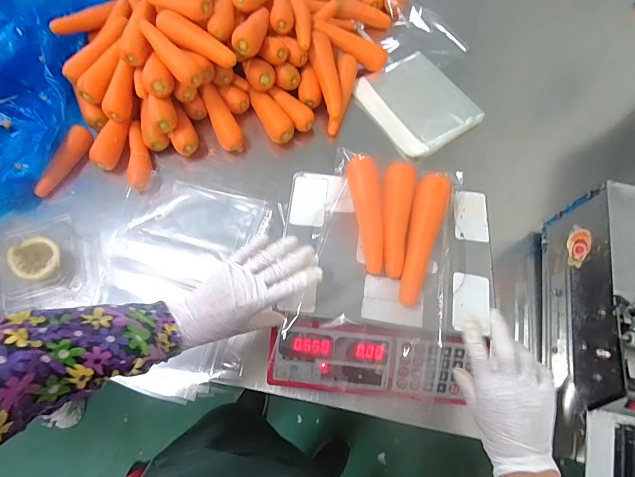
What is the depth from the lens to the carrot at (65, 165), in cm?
73.8
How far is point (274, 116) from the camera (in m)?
0.725
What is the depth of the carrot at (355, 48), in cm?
79.3
